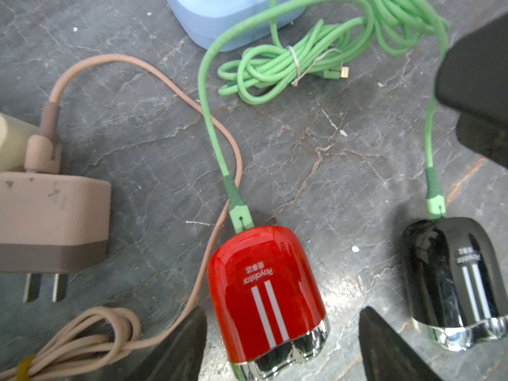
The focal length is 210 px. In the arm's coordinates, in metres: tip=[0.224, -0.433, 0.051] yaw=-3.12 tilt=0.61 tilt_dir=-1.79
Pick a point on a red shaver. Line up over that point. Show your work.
Red shaver: at (264, 290)
Spot straight below the gripper: (280, 303)
Gap right in the picture ~ -0.007 m
Gap up in the picture ~ 0.006 m
Picture right, in the arm's axes = (cos(yaw), sin(yaw)) = (cos(-3.12), sin(-3.12)) = (-1.000, -0.022)
Picture up, in the arm's axes = (-sin(yaw), cos(yaw)) = (0.022, -1.000)
Move = gap right * picture right + gap up * picture up = -0.007 * (-1.000, -0.022) + 0.006 * (0.022, -1.000) = (0.007, -0.006) m
Goal = tip + move = (0.224, -0.433) + (0.007, -0.006) = (0.231, -0.439) m
Distance to move = sqrt(0.007**2 + (-0.006)**2) = 0.009 m
Lined up before moving (within 0.02 m)? 0.009 < 0.02, so yes
